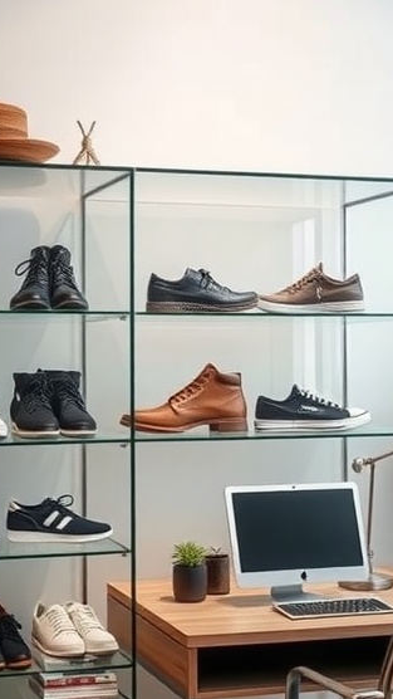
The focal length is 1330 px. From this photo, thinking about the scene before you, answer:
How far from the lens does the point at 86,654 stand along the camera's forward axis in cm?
319

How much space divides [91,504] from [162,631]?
65 cm

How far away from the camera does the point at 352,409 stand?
381cm

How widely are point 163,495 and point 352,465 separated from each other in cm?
55

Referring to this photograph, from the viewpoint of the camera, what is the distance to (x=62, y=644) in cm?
318

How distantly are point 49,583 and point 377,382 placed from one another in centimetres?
112

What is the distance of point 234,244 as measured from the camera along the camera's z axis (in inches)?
148

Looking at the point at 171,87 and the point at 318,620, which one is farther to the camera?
the point at 171,87

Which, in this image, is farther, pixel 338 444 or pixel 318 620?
pixel 338 444

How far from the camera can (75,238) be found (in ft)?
12.0

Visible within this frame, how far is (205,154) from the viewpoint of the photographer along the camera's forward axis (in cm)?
387

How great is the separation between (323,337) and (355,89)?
2.51 ft

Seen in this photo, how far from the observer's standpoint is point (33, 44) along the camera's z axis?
3.72m

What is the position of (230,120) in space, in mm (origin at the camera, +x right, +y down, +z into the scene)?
(97, -658, 3900)

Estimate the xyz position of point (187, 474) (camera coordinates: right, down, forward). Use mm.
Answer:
(-25, 362, 3841)

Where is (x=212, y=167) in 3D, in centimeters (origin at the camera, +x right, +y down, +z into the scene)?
(5, -52, 387)

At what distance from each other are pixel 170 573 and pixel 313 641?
0.68 metres

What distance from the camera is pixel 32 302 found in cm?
328

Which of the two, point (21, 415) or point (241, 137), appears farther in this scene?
point (241, 137)

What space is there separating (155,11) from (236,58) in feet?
0.88

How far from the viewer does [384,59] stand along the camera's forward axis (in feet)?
13.3
